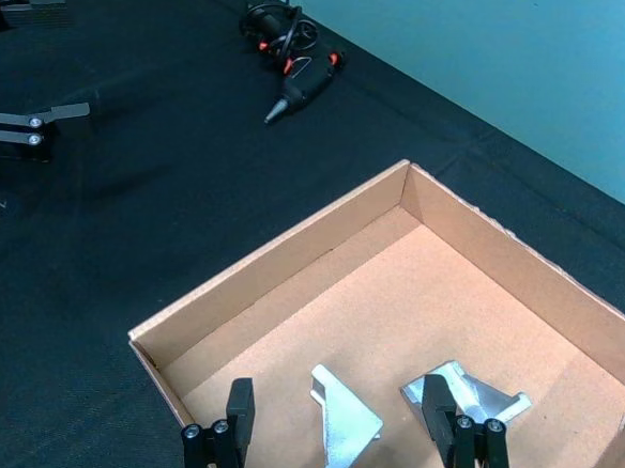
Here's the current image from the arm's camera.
**Question:** depth of the point at (417, 8) relative to the cardboard box @ (276, 265), how much more
Use centimetres.
**Answer:** Estimated 44 cm.

**Question:** Tell which is farther away: the point at (185, 450) or the point at (206, 57).
**Answer:** The point at (206, 57) is deeper.

**Question:** Which is at less depth: the point at (424, 165) or the point at (108, 306)?
**Answer:** The point at (108, 306), it seems.

